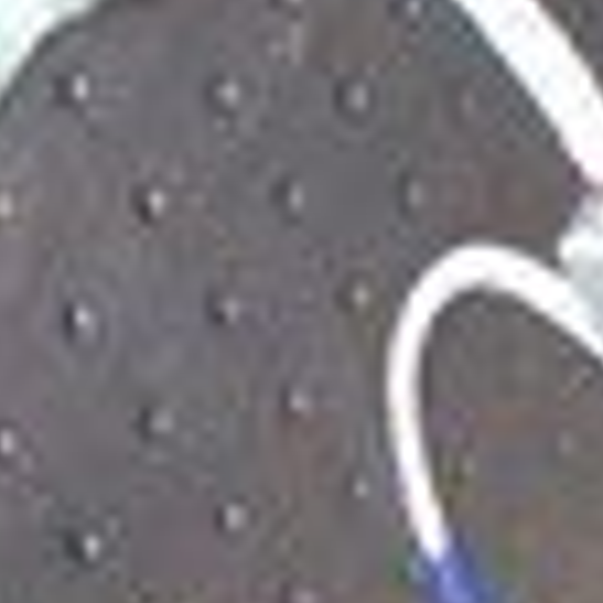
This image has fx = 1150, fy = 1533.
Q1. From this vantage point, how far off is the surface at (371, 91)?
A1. 275 mm

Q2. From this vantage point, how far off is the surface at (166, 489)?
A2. 248 mm

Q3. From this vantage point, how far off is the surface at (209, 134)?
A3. 251 mm

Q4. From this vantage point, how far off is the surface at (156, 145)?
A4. 243 mm

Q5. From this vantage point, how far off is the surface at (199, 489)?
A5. 252 mm

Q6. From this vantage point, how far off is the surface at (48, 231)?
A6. 230 mm

